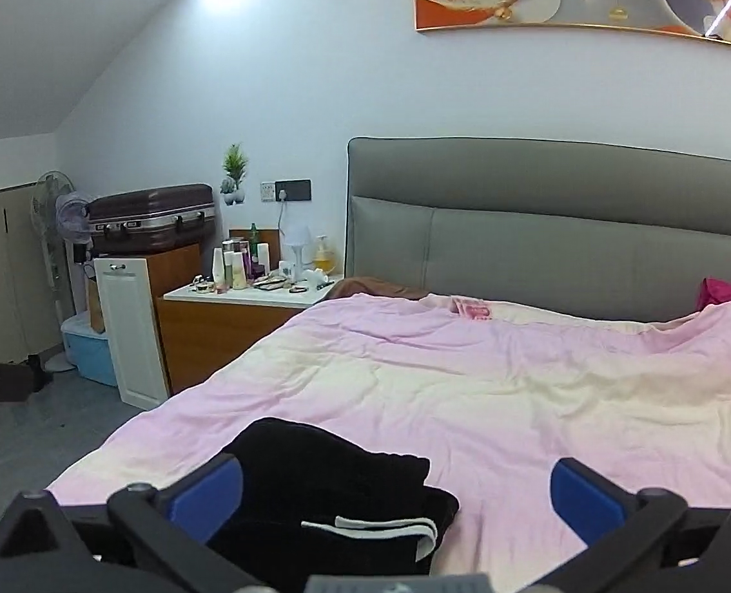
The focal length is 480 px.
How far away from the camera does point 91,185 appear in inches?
94.26

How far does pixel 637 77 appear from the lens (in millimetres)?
1263

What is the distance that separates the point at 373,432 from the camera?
0.736 metres

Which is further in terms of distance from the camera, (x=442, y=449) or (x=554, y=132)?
(x=554, y=132)

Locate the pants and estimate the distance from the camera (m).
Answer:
(334, 505), 0.496 m

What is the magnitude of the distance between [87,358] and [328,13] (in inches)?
78.79

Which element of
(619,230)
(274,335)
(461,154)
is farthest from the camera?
(461,154)

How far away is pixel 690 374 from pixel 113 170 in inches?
103.74

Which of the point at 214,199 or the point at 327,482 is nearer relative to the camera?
the point at 327,482

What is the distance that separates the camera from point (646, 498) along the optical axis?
7.7 cm

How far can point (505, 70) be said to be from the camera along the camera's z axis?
1.453 metres

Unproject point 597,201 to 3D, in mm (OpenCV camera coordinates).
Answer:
(678, -294, 1294)

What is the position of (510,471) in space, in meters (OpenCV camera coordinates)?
(0.204, 0.245, 0.626)

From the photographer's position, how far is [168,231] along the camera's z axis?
6.023 ft

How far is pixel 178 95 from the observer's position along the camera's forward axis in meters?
2.024

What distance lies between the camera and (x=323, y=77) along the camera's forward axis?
1.738 m

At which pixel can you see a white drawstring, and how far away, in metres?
(380,527), 0.455 metres

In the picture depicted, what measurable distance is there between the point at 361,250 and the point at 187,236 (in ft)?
2.598

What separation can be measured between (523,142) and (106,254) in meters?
1.718
